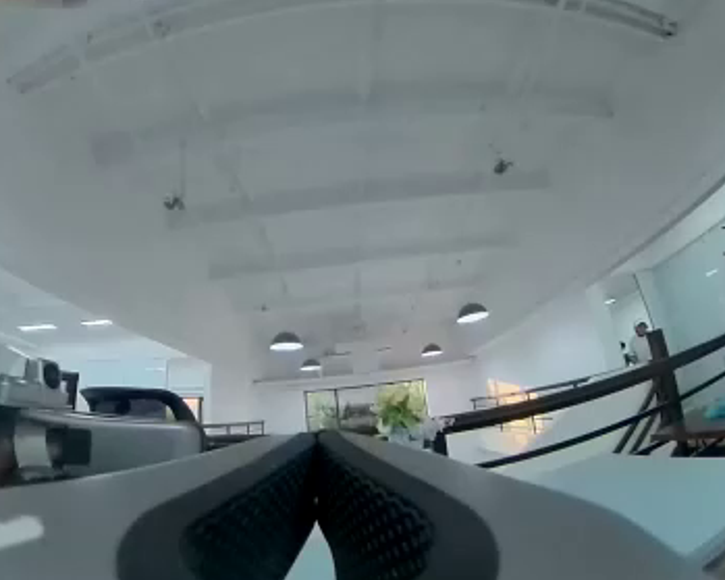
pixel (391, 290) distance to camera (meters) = 6.23
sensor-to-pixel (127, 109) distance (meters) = 2.04
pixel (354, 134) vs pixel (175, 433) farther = pixel (354, 134)
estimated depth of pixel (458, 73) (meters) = 2.52
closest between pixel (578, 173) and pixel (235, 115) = pixel (235, 115)
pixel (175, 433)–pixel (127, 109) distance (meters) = 3.16
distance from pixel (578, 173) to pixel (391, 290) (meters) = 3.77
